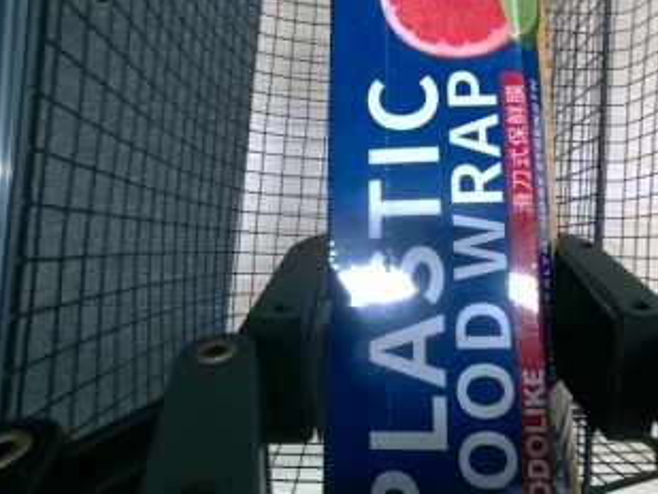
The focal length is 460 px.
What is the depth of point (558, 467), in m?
0.077
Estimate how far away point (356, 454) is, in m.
0.079
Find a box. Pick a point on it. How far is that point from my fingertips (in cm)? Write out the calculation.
Where the fingertips would meet: at (433, 269), depth ≈ 11.4 cm
Box: at (441, 424), depth ≈ 7.9 cm
Forward = object depth - fingertip depth = 7.9 - 11.4 = -3.5 cm
Right of the fingertips ≈ -0.1 cm
Down from the fingertips ≈ 2.4 cm
Distance = √(forward² + right² + down²) = √((-3.5)² + (-0.1)² + 2.4²) = 4.2 cm
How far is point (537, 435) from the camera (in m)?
0.078
